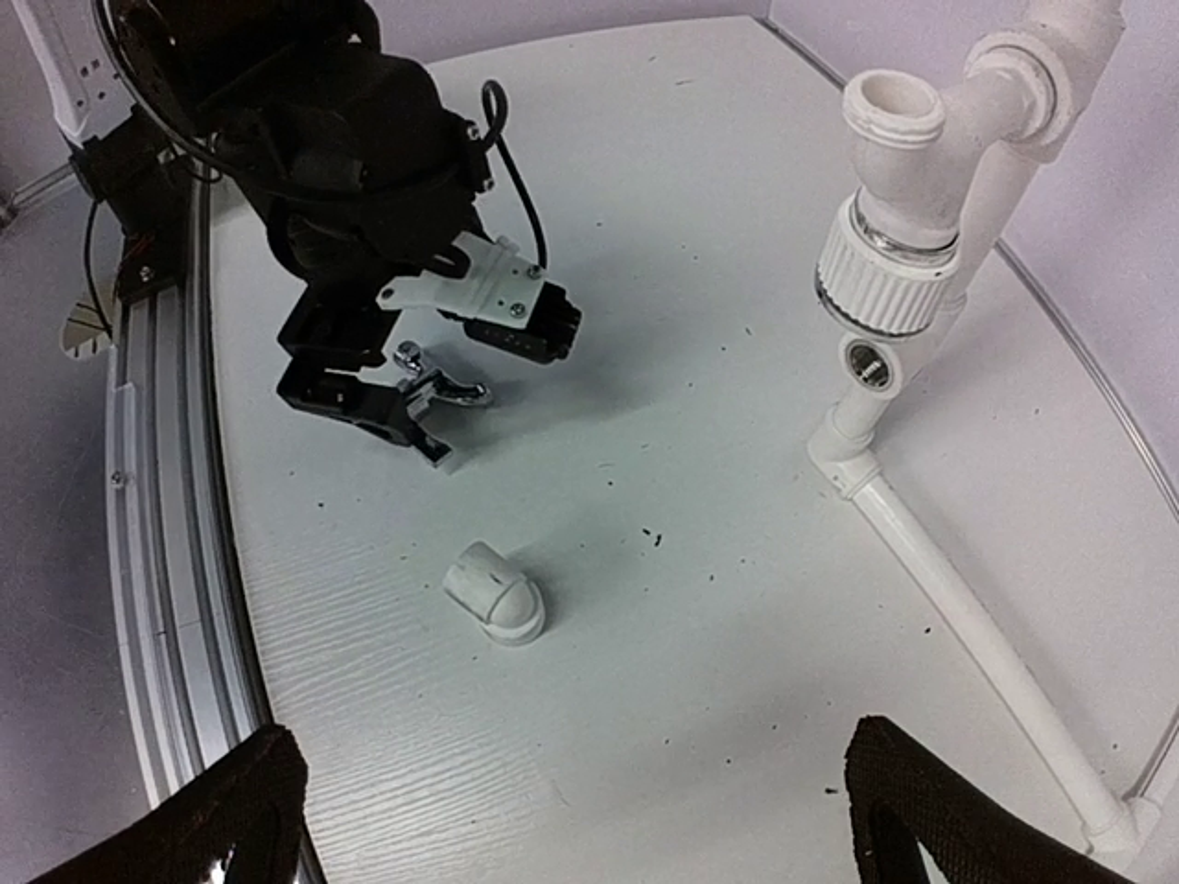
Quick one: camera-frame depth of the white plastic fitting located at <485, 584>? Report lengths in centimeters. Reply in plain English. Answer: The distance between the lens and the white plastic fitting located at <485, 584> is 31.1 centimeters.
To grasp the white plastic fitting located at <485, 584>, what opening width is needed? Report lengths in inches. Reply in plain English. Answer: Measured across, the white plastic fitting located at <485, 584> comes to 1.3 inches.
